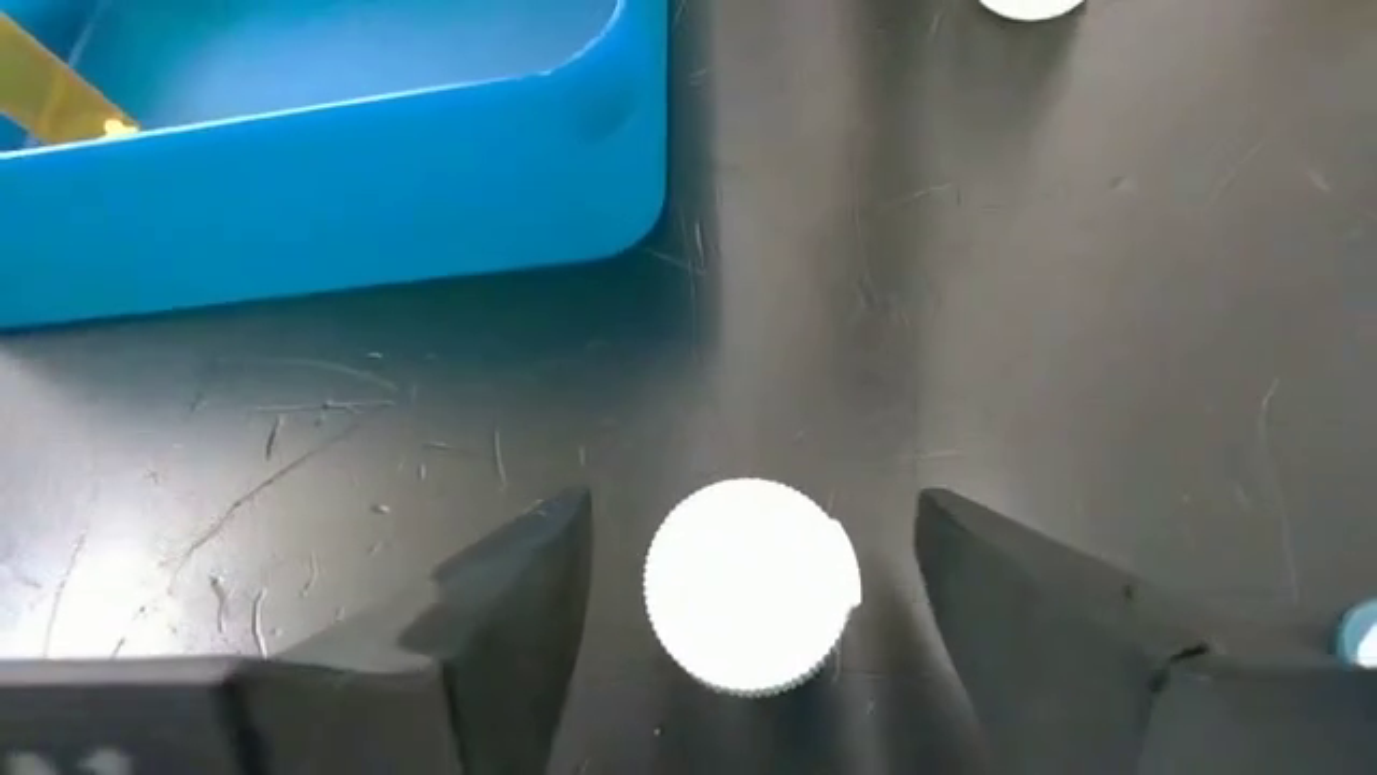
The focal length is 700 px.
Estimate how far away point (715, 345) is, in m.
0.17
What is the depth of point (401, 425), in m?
0.17
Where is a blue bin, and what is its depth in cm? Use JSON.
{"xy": [390, 141], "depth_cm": 13.9}
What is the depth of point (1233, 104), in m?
0.17
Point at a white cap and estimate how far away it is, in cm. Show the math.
Position in the image: (754, 569)
Edge pixels: (697, 679), (799, 493)
Apparent span = √((799 − 697)² + (679 − 493)²) = 212 px
Physical span ≈ 2.6 cm
Depth = focal length × physical span / apparent span = 700 × 2.6 / 212 = 8.6 cm
